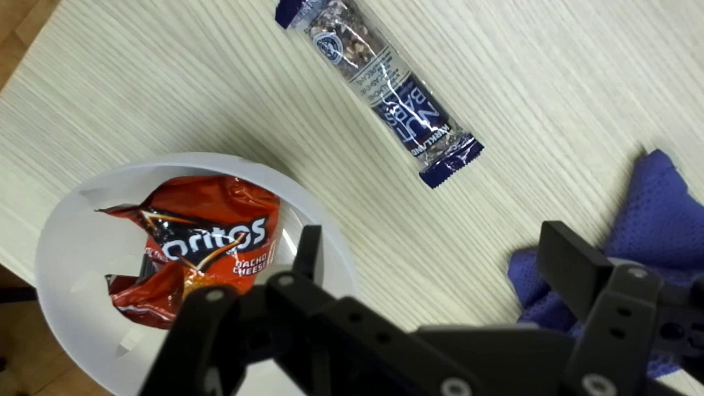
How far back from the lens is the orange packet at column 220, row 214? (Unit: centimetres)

25.2

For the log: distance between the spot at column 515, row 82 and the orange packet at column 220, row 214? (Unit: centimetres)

21.2

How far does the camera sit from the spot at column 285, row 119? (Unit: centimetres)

28.6

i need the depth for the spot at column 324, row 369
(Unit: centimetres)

9.5

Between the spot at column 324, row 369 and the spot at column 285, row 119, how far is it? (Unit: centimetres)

21.8

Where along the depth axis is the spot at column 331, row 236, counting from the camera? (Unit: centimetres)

22.3

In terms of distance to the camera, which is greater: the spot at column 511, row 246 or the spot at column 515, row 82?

spot at column 511, row 246

